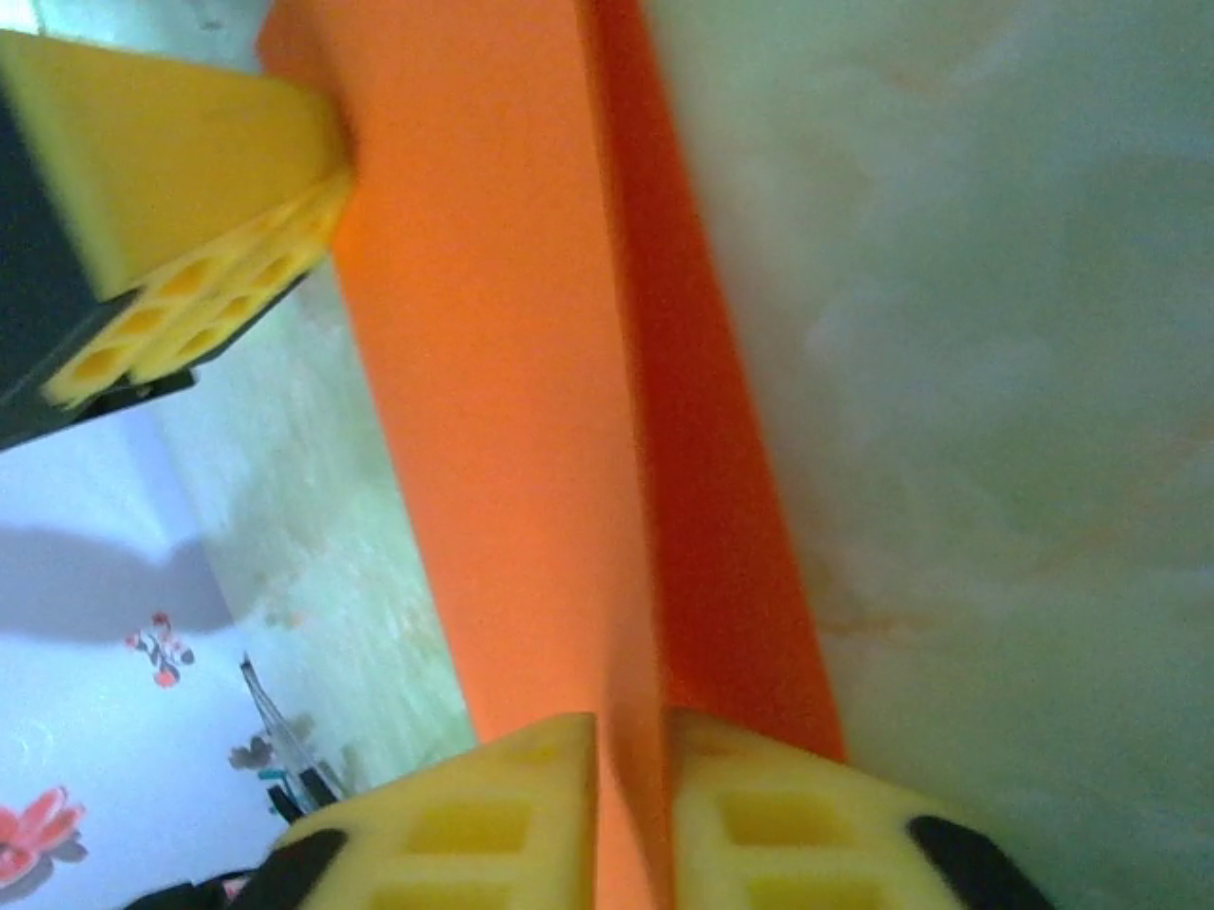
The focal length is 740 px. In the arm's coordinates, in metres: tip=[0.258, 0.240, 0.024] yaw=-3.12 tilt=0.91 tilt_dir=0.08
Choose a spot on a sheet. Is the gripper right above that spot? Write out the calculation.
Sheet: pixel (494, 380)
Spot straight below the gripper: (645, 732)
Offset right in the image: about -0.038 m
Offset up in the image: about 0.036 m
Image right, in the arm's axes = (cos(yaw), sin(yaw)) = (cos(-3.12), sin(-3.12)) = (-1.000, -0.022)
Image up, in the arm's axes = (-sin(yaw), cos(yaw)) = (0.022, -1.000)
Move = offset right * image right + offset up * image up = -0.038 * (-1.000, -0.022) + 0.036 * (0.022, -1.000) = (0.039, -0.035) m
Goal = tip + move = (0.258, 0.240) + (0.039, -0.035) = (0.297, 0.205) m
Distance to move = sqrt(0.039^2 + (-0.035)^2) = 0.052 m
Lined up (within 0.02 m)? 0.052 >= 0.02, so no
